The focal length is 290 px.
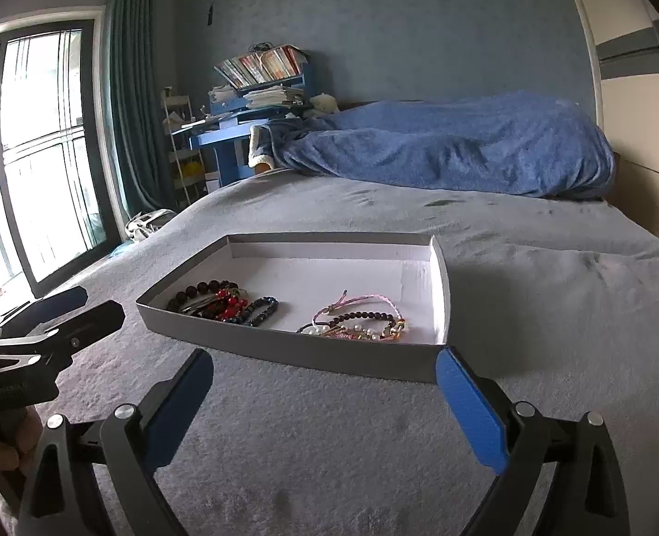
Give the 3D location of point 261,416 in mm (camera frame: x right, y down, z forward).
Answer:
(-45, 98, 167)

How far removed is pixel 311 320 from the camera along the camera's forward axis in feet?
0.852

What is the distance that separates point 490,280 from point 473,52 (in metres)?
1.731

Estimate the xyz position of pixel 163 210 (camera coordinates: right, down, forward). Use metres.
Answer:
(-1.110, -0.392, 1.656)

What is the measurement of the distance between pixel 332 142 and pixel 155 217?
1235mm

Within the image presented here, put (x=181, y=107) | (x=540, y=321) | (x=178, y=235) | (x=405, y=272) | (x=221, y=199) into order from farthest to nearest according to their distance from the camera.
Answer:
(x=181, y=107) > (x=221, y=199) > (x=178, y=235) > (x=405, y=272) > (x=540, y=321)

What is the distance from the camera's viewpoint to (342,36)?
1386 millimetres

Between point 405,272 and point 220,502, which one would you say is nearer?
point 220,502

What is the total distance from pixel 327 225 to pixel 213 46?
2.183 metres

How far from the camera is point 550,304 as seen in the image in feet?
0.771

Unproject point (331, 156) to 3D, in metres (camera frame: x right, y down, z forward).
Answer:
(0.007, -0.409, 0.992)

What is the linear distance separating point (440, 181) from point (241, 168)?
5.095ft

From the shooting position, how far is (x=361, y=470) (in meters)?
0.128

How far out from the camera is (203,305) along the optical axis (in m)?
0.270

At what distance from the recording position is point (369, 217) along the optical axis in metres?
0.539

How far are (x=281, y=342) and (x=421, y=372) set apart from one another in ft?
0.331

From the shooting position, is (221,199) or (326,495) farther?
(221,199)

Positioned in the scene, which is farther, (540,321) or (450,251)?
(450,251)

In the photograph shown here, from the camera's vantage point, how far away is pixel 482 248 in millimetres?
379

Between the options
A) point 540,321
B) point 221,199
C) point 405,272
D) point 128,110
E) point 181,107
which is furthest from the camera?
point 181,107

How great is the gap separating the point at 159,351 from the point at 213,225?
15.85 inches

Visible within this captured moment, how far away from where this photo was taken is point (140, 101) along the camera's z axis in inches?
57.03

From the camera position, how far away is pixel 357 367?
0.623 ft
